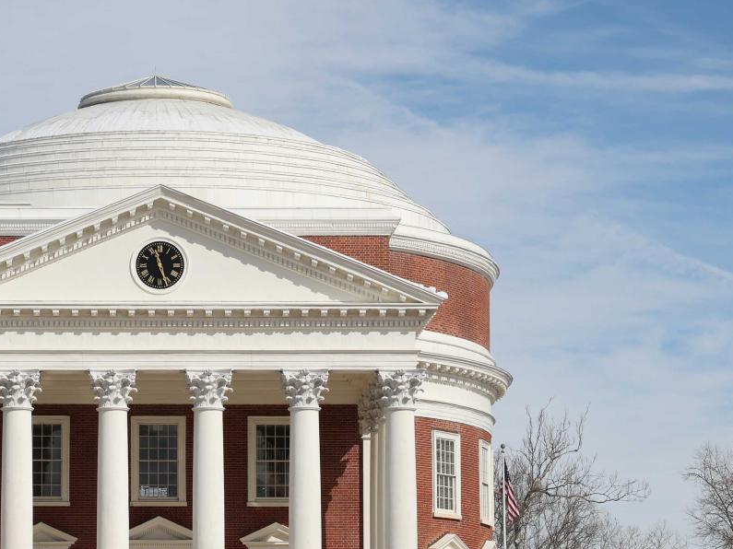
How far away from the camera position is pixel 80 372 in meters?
62.3

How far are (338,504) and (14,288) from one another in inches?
544

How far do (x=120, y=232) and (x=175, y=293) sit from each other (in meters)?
2.54

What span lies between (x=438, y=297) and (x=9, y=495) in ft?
46.4

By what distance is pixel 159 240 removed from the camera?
206ft

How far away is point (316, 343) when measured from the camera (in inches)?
2457

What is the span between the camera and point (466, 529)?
72.9 m

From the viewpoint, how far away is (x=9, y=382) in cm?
6160

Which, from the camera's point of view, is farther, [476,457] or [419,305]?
[476,457]

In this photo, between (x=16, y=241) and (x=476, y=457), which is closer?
(x=16, y=241)

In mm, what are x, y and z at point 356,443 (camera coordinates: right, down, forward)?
(-339, 5658, 68253)

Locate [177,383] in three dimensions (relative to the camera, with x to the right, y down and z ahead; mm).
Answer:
(-6239, 3607, 67414)

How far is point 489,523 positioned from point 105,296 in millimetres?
20345

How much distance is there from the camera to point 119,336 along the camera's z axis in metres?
62.2

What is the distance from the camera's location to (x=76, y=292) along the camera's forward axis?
62.1m

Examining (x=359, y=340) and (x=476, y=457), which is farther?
(x=476, y=457)

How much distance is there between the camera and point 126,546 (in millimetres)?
61045

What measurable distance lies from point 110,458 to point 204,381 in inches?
144

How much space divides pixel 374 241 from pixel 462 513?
11310 millimetres

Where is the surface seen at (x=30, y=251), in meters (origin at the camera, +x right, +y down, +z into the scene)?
(-10.13, -0.71, 61.66)

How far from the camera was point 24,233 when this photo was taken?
6857 cm
